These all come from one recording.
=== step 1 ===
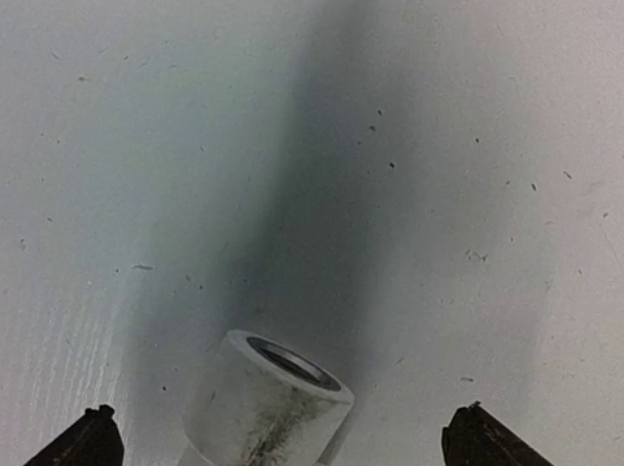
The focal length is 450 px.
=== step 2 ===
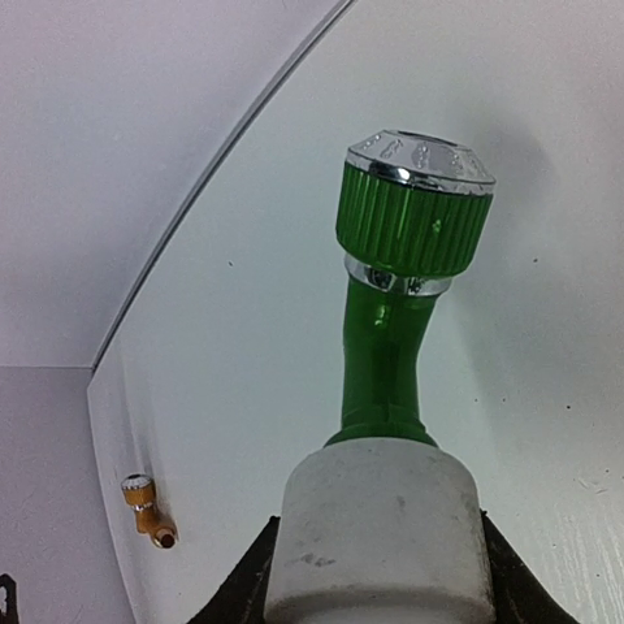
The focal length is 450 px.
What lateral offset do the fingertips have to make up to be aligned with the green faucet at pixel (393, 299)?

0.2cm to the right

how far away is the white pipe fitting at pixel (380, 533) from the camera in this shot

about 6.9cm

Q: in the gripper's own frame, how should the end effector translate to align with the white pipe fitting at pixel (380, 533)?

0.2cm to the left; 2.4cm up

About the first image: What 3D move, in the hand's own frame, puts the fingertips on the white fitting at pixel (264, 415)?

0.6cm to the left; 0.3cm up; 0.4cm forward

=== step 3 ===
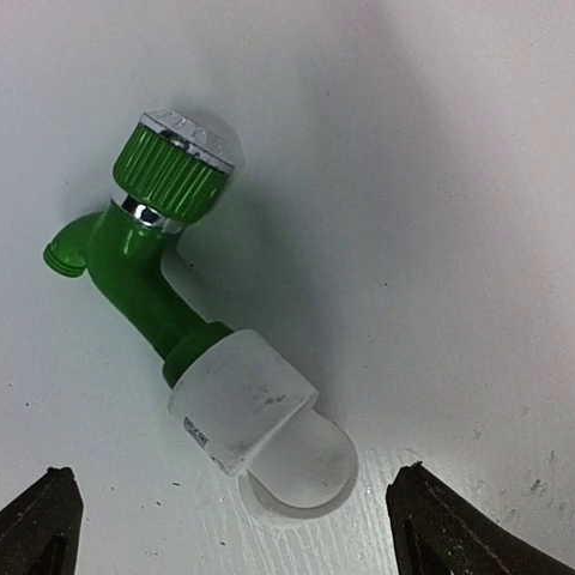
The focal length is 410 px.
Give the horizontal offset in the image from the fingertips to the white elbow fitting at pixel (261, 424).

0.5cm to the right

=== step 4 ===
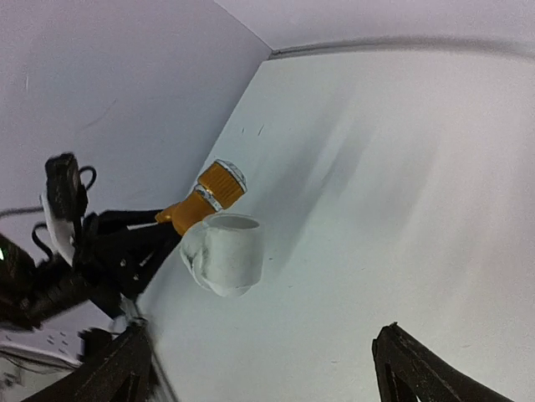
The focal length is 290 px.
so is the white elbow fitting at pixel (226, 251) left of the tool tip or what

yes

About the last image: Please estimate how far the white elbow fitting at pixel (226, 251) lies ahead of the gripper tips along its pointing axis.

about 7.6cm

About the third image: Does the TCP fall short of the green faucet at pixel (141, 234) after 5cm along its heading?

yes

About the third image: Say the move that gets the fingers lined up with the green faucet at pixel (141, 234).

3.4cm to the left; 4.2cm up

